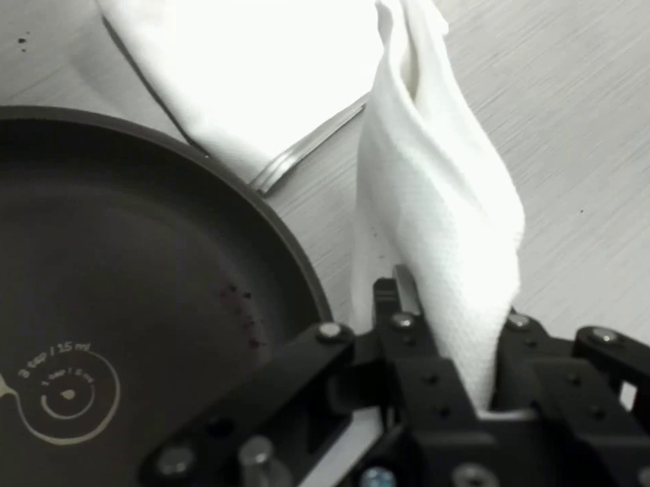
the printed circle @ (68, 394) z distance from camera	12 in
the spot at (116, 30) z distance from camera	12 in
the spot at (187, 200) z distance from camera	12 in
